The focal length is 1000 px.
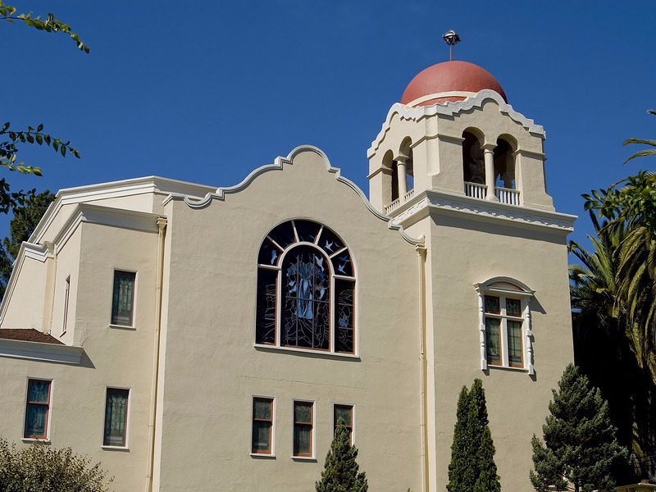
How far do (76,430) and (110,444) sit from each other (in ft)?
3.09

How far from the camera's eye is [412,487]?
26984 millimetres

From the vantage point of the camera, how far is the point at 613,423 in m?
34.2

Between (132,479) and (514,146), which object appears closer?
(132,479)

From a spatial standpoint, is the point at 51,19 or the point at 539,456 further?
the point at 539,456

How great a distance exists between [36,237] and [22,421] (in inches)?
435

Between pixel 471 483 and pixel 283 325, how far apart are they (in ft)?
20.8

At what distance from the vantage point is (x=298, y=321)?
27.0 m

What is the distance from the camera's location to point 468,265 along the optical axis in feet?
95.9

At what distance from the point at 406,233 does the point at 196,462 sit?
9.44 meters

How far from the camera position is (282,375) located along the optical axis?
2631 cm

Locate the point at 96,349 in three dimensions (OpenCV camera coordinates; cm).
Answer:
(-576, 258, 2495)

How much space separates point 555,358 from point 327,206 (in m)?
8.20

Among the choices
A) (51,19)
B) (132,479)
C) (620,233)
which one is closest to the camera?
(51,19)

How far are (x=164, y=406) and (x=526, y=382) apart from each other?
35.0 ft

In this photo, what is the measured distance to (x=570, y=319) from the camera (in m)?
30.4

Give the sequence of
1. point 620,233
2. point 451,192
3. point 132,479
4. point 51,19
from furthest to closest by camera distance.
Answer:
point 620,233
point 451,192
point 132,479
point 51,19

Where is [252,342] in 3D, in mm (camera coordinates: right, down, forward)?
(-1956, 2512, 26141)

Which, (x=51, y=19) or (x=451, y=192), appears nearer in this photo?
(x=51, y=19)

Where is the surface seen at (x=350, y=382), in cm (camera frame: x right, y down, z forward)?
(61, 368, 2706)

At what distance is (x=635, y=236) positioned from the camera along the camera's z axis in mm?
29094

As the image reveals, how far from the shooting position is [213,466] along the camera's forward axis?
24.8m

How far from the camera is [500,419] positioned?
92.6 feet
